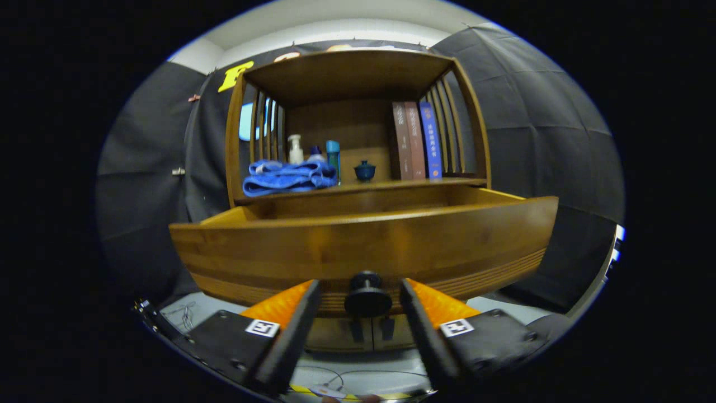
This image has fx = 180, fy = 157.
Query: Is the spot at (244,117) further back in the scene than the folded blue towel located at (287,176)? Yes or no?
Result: Yes.
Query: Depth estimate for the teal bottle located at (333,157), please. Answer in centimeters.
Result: Depth: 50.7 cm.
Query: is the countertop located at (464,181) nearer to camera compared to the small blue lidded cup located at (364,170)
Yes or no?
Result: Yes.
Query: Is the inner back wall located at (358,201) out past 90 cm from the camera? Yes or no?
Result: No.
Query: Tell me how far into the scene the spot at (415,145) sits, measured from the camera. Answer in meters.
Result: Maybe 0.478 m.
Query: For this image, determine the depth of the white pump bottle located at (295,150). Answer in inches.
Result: 19.9 in, roughly.
